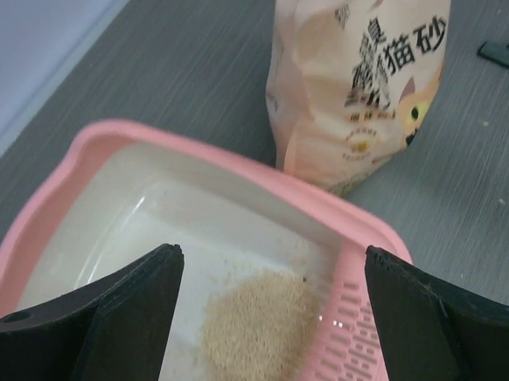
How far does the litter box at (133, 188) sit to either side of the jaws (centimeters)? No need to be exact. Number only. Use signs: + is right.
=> -17
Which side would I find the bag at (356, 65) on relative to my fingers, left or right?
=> right
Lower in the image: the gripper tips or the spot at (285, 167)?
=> the gripper tips
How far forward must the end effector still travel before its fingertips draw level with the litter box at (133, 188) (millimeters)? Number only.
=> 206
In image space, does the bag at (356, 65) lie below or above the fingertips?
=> above
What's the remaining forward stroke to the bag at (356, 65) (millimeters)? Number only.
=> 144
